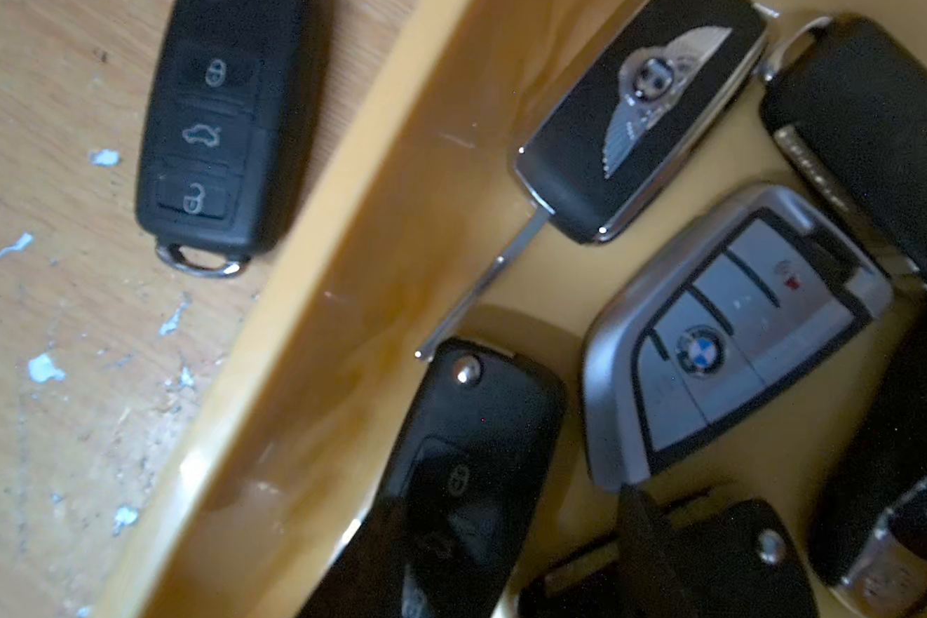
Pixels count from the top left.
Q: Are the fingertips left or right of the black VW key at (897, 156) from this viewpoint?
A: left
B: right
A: A
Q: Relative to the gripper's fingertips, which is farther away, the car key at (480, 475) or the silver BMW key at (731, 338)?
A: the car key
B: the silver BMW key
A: B
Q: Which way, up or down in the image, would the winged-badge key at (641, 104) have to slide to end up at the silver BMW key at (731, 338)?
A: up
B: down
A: B
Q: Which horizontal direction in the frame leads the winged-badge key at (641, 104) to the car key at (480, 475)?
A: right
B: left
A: B
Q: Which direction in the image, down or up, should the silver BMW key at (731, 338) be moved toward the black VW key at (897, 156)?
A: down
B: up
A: B
